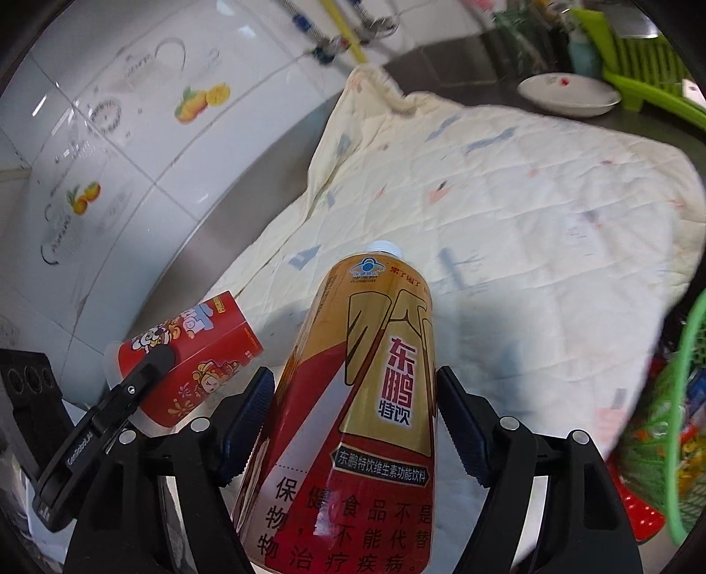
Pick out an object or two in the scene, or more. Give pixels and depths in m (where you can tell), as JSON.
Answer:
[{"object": "green basket", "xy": [675, 419]}, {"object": "quilted cloth", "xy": [508, 212], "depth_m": 0.215}, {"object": "drink bottle", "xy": [371, 397], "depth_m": 0.083}]

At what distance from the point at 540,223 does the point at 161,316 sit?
0.54 metres

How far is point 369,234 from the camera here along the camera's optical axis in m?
0.31

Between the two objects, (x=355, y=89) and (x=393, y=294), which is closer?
(x=393, y=294)

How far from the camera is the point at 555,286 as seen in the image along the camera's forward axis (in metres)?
0.16

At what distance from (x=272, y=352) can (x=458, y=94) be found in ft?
1.98

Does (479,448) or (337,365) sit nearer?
(479,448)

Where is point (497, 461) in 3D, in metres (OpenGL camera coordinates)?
(0.043, -0.048, -0.062)

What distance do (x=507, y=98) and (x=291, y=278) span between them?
0.50 meters

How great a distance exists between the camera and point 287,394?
0.09 metres

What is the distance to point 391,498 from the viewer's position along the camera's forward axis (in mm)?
63

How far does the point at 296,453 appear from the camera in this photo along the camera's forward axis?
0.07 m

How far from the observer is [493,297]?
187 millimetres

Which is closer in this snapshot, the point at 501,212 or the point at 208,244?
the point at 501,212

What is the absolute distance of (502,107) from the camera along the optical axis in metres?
0.30

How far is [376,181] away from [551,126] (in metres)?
0.27

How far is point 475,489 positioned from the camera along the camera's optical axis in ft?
0.41

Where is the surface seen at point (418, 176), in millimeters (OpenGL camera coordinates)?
(86, 159, -316)
